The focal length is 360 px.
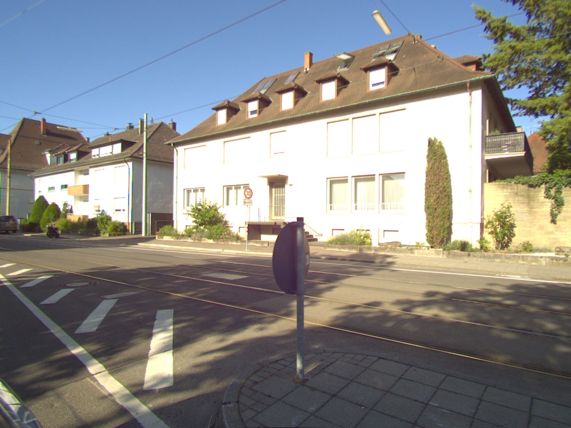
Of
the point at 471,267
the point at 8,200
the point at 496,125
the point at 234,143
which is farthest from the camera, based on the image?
the point at 8,200

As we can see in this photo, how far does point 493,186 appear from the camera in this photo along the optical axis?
1610 cm

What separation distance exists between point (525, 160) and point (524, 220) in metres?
3.59

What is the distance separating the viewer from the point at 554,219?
14651 millimetres

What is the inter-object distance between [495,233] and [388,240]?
4653 mm

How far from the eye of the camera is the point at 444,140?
16466 millimetres

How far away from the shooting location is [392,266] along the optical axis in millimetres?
12351

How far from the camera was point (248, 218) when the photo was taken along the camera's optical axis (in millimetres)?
21983

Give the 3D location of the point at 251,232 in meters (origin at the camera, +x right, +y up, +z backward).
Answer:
(-2.14, -1.13, -22.39)

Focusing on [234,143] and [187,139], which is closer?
[234,143]

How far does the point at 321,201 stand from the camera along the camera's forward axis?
2034cm

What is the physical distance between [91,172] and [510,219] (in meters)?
37.6

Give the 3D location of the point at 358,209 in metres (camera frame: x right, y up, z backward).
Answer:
(3.90, 0.25, -19.14)

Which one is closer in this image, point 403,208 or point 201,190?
point 403,208

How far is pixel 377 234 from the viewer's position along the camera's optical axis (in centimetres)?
1816

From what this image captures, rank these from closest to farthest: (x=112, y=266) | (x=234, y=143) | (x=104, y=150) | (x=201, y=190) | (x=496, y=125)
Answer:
(x=112, y=266)
(x=496, y=125)
(x=234, y=143)
(x=201, y=190)
(x=104, y=150)

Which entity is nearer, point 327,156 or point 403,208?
point 403,208

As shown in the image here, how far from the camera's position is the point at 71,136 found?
61767 mm

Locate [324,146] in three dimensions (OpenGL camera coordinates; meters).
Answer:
(2.21, 3.76, -20.39)

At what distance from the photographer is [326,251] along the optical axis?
55.9ft

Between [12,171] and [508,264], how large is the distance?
6093 centimetres

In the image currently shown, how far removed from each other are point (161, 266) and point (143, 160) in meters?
25.9

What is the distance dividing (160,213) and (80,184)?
12295 millimetres
